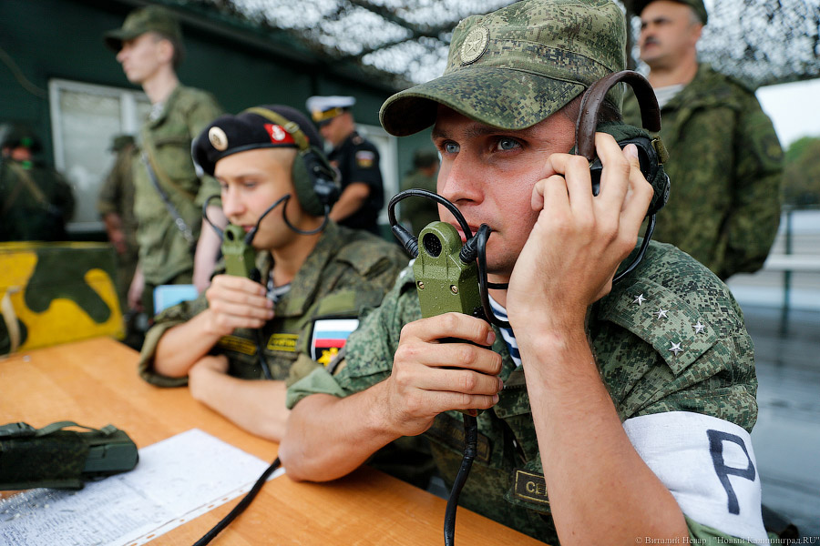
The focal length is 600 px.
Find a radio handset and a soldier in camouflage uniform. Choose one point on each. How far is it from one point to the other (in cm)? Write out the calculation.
Radio handset: at (238, 253), depth ≈ 89.2 cm
Soldier in camouflage uniform: at (287, 278), depth ≈ 102.1 cm
Gap in the image plane ≈ 6.0 cm
Depth gap = 102.1 - 89.2 = 12.9 cm
Straight-line distance = √(gap in the image plane² + depth gap²) = √(6.0² + 12.9²) = 14.2 cm
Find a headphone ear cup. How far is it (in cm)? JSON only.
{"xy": [315, 182], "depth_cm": 96.8}
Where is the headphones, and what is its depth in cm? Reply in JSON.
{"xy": [626, 134], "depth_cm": 53.8}
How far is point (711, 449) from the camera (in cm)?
48.1
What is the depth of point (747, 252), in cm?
124.0
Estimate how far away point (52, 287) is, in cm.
124.0
